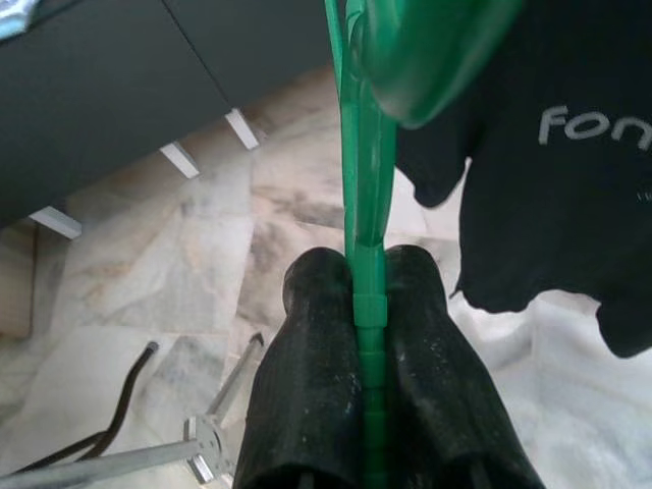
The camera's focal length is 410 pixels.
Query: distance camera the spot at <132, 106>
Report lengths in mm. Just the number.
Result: 828
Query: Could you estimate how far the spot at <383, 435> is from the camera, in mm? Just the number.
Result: 68
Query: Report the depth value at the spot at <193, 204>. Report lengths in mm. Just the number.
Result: 1123
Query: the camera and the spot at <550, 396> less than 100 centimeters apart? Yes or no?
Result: yes
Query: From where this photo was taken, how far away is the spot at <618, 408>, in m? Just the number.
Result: 0.698
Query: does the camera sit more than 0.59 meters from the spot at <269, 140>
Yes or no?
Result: yes
